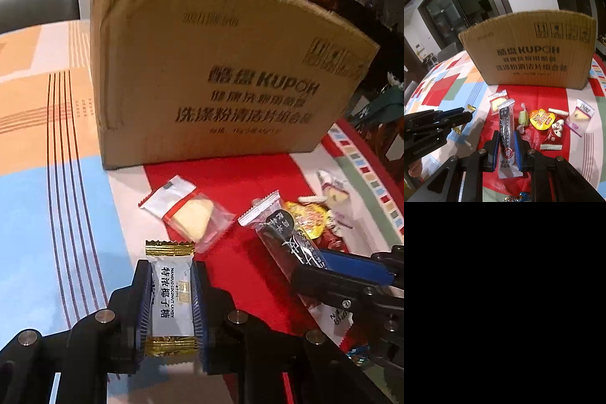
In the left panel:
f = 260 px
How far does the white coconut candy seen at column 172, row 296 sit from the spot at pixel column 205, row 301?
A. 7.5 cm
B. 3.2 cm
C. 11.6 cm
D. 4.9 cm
B.
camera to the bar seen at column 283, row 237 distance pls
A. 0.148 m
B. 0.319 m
A.
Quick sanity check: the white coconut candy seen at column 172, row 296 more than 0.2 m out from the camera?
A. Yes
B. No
B.
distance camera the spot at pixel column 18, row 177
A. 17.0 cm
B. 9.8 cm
A.
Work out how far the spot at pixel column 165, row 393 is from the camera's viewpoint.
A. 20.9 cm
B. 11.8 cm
B.
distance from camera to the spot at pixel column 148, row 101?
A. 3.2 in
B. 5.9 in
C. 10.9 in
B.
